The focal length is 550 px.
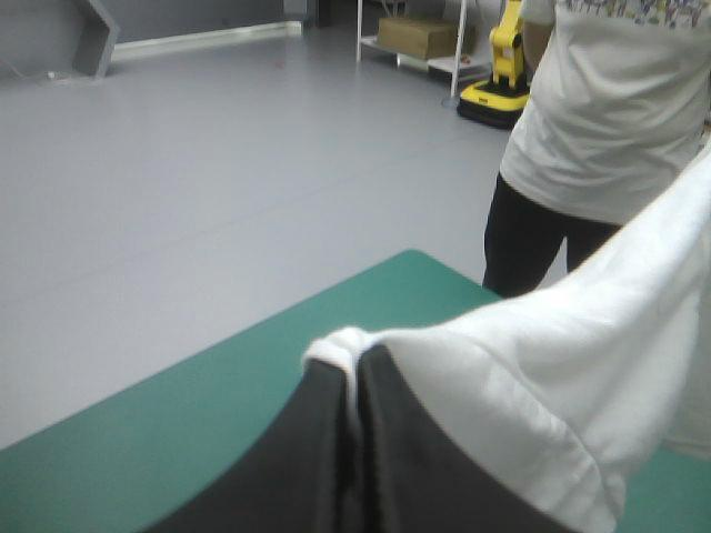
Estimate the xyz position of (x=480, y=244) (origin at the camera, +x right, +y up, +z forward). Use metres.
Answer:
(0.604, -0.026, 2.564)

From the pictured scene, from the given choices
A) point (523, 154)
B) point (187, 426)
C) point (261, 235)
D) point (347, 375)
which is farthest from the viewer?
point (261, 235)

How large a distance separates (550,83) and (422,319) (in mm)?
504

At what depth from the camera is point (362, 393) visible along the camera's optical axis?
0.097m

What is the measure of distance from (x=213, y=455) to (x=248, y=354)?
0.627 feet

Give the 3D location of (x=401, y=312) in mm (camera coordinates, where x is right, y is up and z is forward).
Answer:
(91, -133, 989)

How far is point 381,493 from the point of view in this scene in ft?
0.221

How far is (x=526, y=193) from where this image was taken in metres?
1.179

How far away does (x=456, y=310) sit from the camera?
995 mm

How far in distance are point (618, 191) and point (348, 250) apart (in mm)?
1562

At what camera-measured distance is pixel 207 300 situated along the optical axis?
222.7 centimetres

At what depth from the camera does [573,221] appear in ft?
3.875

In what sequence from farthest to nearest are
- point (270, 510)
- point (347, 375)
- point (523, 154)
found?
point (523, 154)
point (347, 375)
point (270, 510)

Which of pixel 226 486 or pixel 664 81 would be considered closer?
pixel 226 486

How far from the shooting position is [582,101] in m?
0.986

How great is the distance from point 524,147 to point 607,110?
0.196 metres

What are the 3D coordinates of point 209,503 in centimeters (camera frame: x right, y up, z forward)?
(-1.6, -3.0, 6.4)

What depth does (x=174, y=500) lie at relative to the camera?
0.681 metres

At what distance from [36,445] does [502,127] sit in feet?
11.720

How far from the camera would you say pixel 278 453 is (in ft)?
0.249

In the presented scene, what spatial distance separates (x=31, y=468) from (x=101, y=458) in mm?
87

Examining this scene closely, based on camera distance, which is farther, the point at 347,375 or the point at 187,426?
the point at 187,426

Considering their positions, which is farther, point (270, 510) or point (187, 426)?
point (187, 426)
